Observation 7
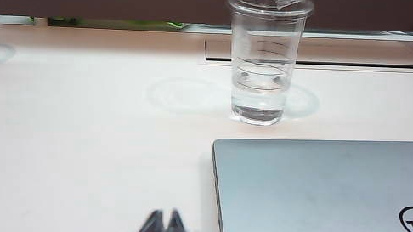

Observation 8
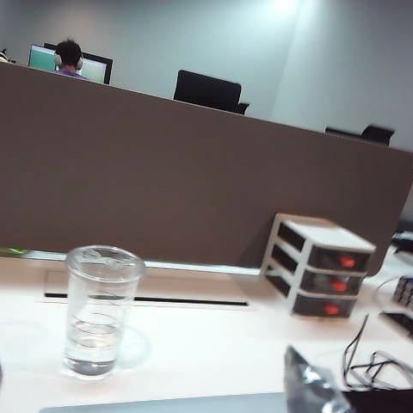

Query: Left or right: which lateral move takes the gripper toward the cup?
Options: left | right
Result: left
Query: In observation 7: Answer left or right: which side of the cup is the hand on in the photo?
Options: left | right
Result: left
